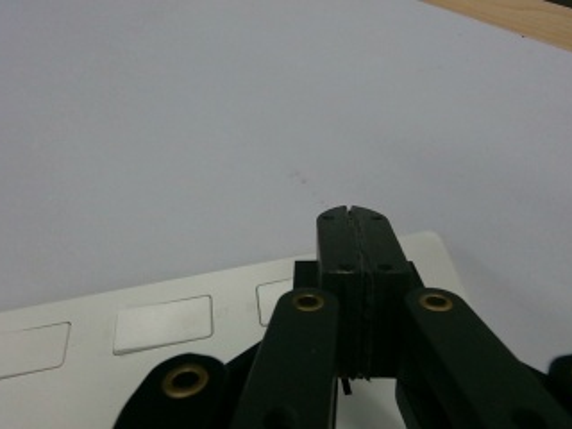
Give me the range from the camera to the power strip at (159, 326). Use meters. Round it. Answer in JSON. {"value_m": 0.12}
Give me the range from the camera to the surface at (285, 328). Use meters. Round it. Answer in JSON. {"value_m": 0.06}
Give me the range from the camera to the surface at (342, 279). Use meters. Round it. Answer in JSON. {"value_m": 0.07}
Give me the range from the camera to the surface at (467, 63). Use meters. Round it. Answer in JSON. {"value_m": 0.22}
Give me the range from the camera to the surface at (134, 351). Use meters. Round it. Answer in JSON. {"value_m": 0.12}
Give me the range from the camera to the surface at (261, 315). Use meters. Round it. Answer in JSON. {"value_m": 0.12}
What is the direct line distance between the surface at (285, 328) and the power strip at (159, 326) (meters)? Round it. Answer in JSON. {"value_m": 0.07}
